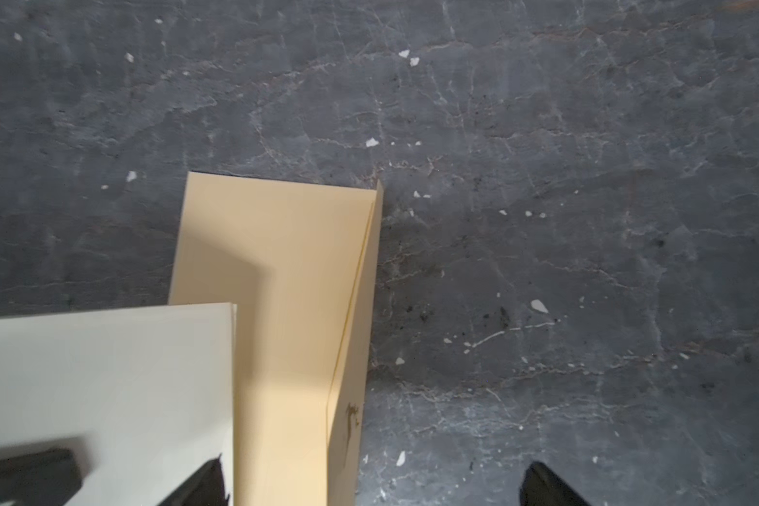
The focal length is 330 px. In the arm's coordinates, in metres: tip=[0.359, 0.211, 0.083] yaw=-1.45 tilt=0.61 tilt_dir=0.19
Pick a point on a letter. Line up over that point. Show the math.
Letter: pixel (81, 382)
Where the gripper would land: (378, 416)
Offset right in the picture ≈ -0.100 m
Offset up in the picture ≈ 0.023 m
Picture right, in the arm's axes = (cos(yaw), sin(yaw)) = (cos(-1.45), sin(-1.45)) = (0.121, -0.993)
Picture up, in the arm's axes = (-sin(yaw), cos(yaw)) = (0.993, 0.121)
Move = offset right × picture right + offset up × picture up = -0.100 × (0.121, -0.993) + 0.023 × (0.993, 0.121) = (0.011, 0.102) m
New position = tip + move = (0.359, 0.211) + (0.011, 0.102) = (0.370, 0.313) m
Length of the move = √(0.011² + 0.102²) = 0.103 m
Already lined up (within 0.02 m)? 0.103 ≥ 0.02, so no
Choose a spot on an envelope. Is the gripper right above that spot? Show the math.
Envelope: pixel (283, 280)
Where the gripper would land: (378, 416)
Offset right in the picture ≈ -0.050 m
Offset up in the picture ≈ 0.066 m
Picture right, in the arm's axes = (cos(yaw), sin(yaw)) = (cos(-1.45), sin(-1.45)) = (0.121, -0.993)
Picture up, in the arm's axes = (-sin(yaw), cos(yaw)) = (0.993, 0.121)
Move = offset right × picture right + offset up × picture up = -0.050 × (0.121, -0.993) + 0.066 × (0.993, 0.121) = (0.059, 0.058) m
New position = tip + move = (0.359, 0.211) + (0.059, 0.058) = (0.418, 0.269) m
Length of the move = √(0.059² + 0.058²) = 0.083 m
Lined up (within 0.02 m)? 0.083 ≥ 0.02, so no
